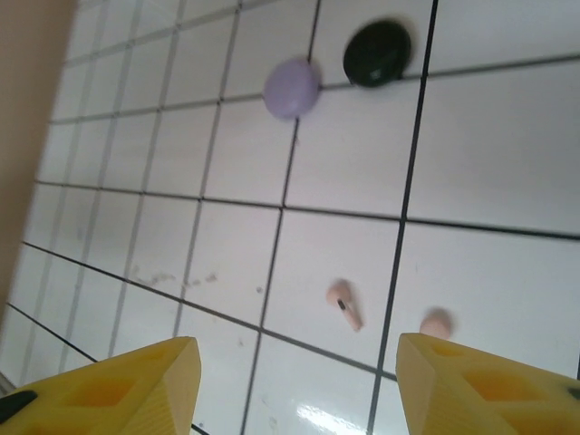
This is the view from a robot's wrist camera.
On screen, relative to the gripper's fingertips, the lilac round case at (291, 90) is higher.
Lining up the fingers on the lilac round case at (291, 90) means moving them 0 cm to the left and 4 cm up.
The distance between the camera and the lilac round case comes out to 28 cm.
